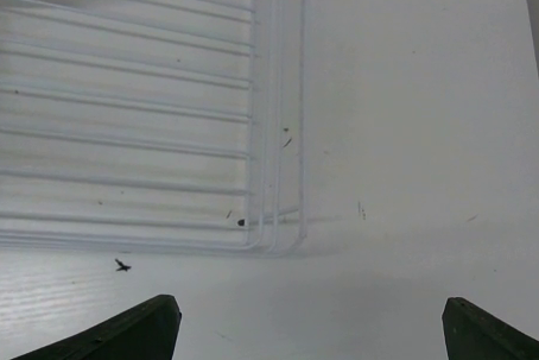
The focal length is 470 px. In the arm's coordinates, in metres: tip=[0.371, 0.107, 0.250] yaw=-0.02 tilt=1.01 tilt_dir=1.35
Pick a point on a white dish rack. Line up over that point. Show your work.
White dish rack: pixel (120, 101)
Where the gripper would land: (232, 302)
Offset right in the picture ≈ -0.091 m
Offset up in the picture ≈ 0.152 m
Picture right, in the arm's axes = (cos(yaw), sin(yaw)) = (cos(-0.02), sin(-0.02)) = (1.000, -0.020)
Picture up, in the arm's axes = (-sin(yaw), cos(yaw)) = (0.020, 1.000)
Move = offset right × picture right + offset up × picture up = -0.091 × (1.000, -0.020) + 0.152 × (0.020, 1.000) = (-0.088, 0.154) m
New position = tip + move = (0.371, 0.107) + (-0.088, 0.154) = (0.283, 0.261) m
Distance to move = √((-0.088)² + 0.154²) = 0.177 m
Lined up before moving (within 0.02 m)? 0.177 ≥ 0.02, so no
